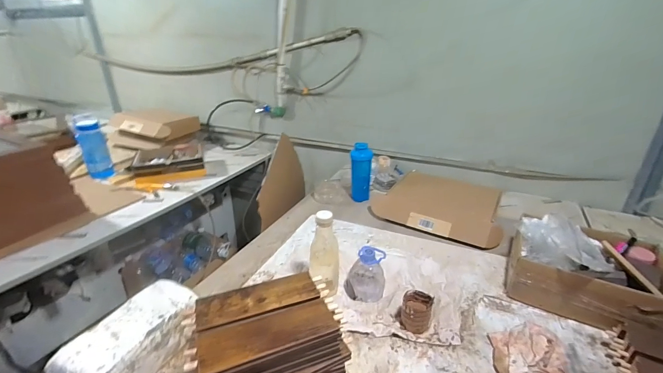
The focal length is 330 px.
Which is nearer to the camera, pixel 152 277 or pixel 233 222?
pixel 152 277

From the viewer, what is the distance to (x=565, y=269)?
740 millimetres

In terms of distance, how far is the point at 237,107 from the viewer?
6.120ft

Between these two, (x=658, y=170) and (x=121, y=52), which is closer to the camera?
(x=658, y=170)

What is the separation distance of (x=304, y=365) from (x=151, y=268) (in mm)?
1390

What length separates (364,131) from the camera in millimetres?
1747

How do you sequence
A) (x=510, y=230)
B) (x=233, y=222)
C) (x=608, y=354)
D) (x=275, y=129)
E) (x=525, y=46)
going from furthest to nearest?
(x=233, y=222), (x=275, y=129), (x=525, y=46), (x=510, y=230), (x=608, y=354)

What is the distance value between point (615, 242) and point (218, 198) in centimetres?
192.7

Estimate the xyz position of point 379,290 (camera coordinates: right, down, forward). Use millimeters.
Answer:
(123, 266, 829)

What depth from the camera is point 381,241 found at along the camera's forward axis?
1.056m

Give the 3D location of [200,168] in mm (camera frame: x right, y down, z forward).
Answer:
(-630, -84, 1593)

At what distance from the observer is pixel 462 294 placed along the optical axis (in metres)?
0.821

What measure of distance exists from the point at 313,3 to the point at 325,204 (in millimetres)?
946

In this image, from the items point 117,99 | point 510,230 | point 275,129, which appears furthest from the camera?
point 117,99

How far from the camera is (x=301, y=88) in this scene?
1676mm

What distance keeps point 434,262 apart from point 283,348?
0.604m

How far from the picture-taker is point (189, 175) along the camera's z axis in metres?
1.545

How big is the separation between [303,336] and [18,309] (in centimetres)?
142.8

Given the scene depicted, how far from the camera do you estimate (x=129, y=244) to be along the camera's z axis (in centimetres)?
161.1

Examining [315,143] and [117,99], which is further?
[117,99]

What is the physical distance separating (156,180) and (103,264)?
44.8 centimetres

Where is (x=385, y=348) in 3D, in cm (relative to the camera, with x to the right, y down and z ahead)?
(11.5, 34.3, 68.8)

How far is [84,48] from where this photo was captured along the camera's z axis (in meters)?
2.239
